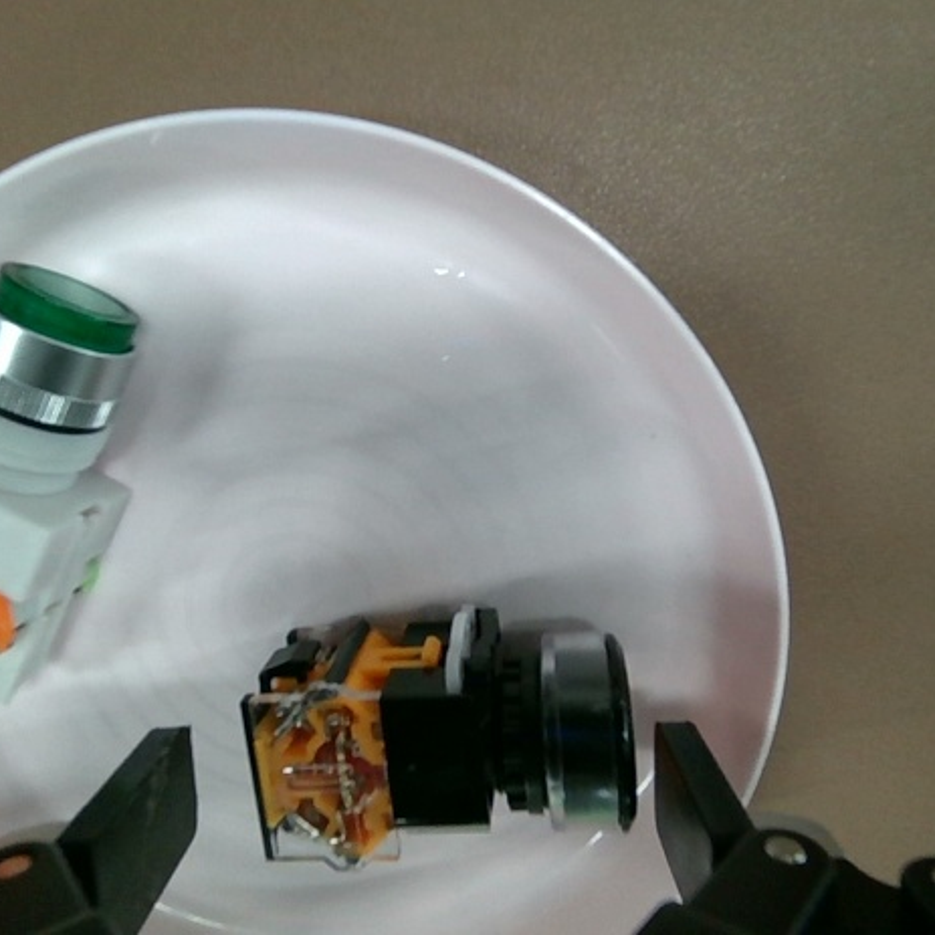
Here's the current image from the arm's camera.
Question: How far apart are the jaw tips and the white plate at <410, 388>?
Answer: The white plate at <410, 388> is 74 millimeters away.

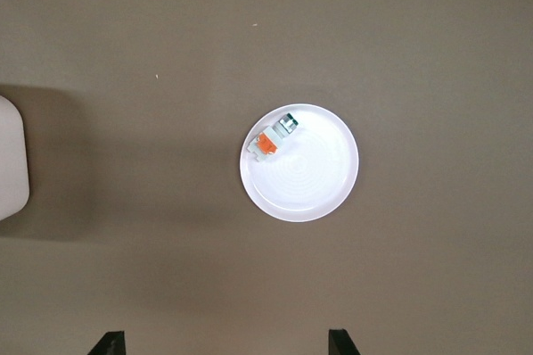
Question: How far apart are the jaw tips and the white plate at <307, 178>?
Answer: The white plate at <307, 178> is 424 millimeters away.

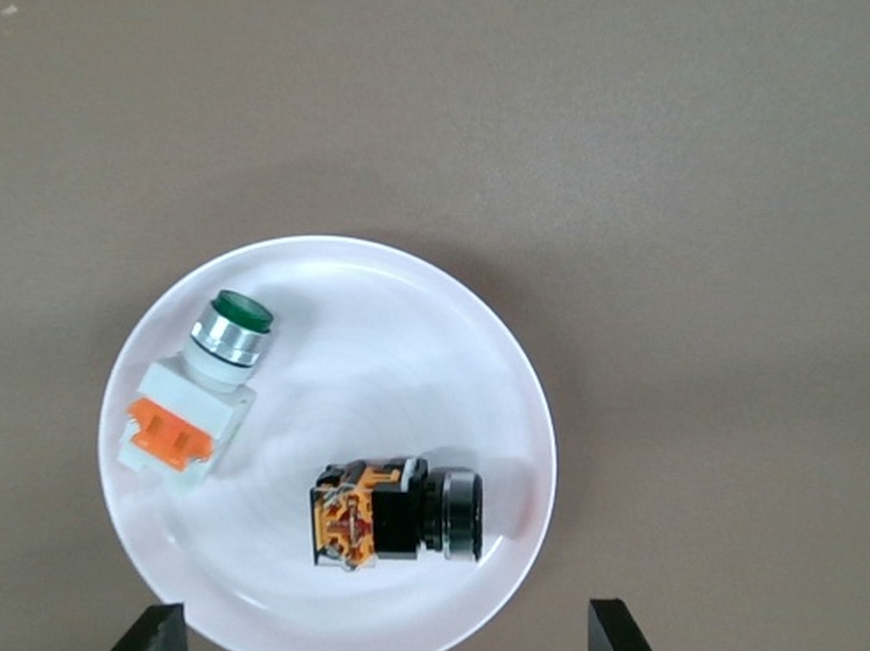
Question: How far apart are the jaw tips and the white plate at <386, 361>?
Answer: The white plate at <386, 361> is 134 millimeters away.

